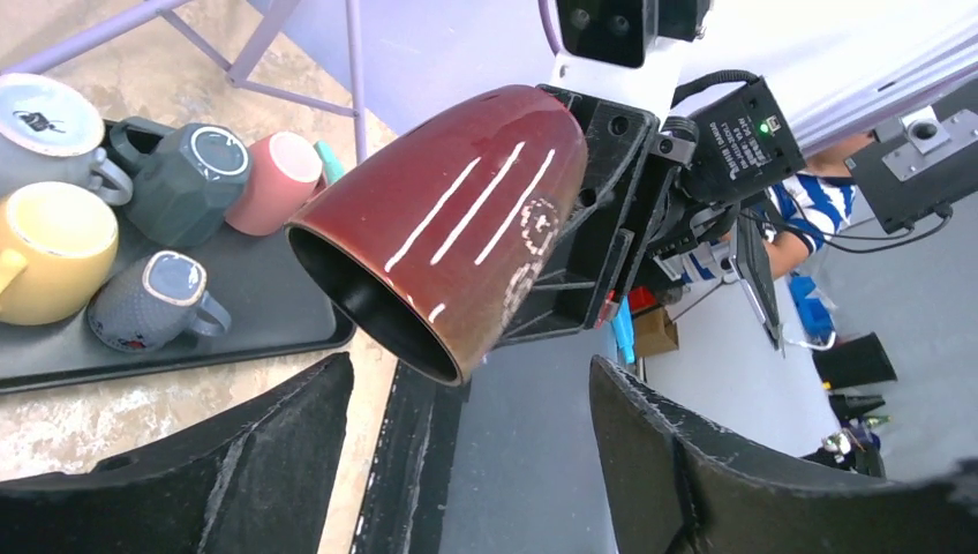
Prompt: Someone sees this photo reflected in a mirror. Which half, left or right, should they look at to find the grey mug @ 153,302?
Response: Right

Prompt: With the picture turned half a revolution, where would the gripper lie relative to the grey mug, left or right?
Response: Left

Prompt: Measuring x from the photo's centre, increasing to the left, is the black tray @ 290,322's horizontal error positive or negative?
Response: Positive

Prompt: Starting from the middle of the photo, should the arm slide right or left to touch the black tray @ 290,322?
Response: Left

